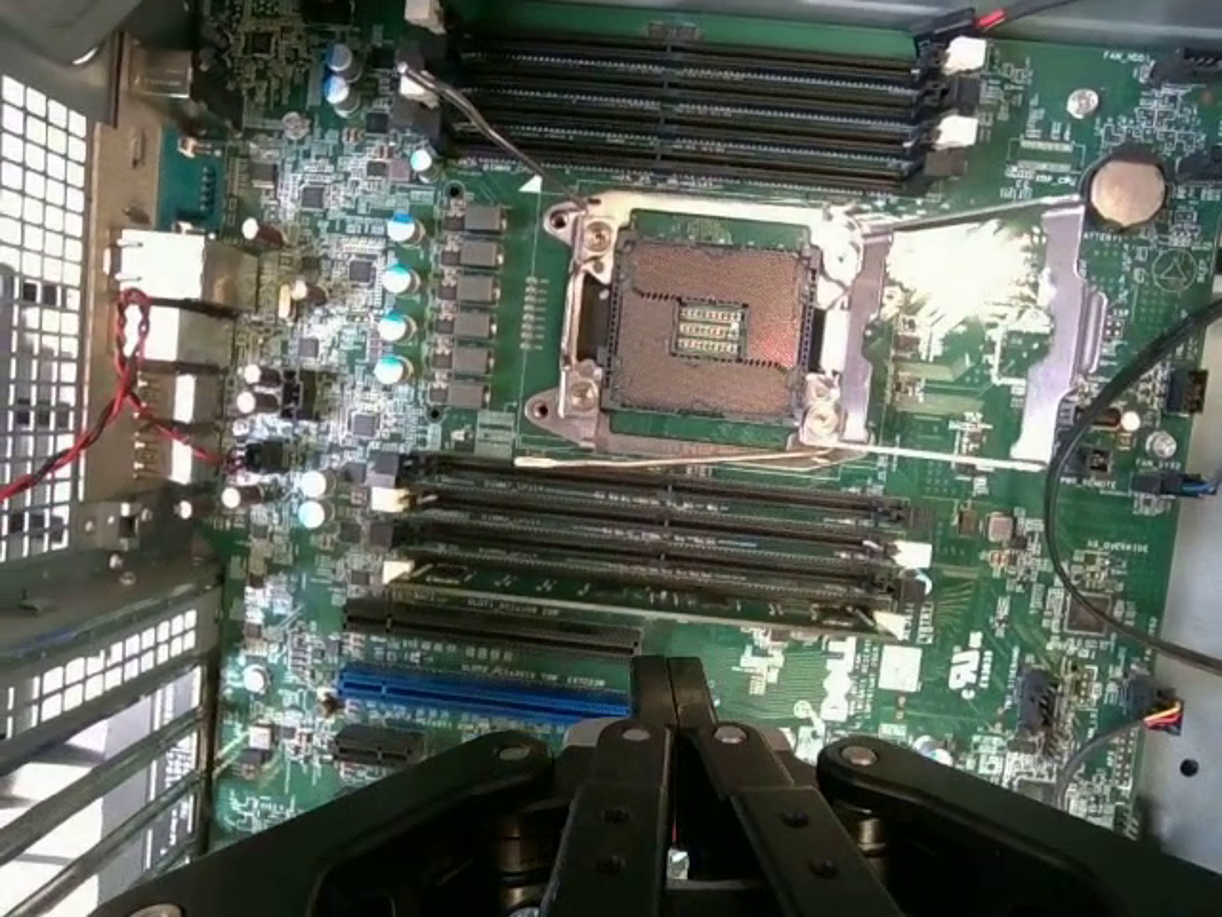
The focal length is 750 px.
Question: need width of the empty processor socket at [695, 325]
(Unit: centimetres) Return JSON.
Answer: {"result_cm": 6.1}

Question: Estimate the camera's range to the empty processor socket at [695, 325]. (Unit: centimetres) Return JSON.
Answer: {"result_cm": 22.0}

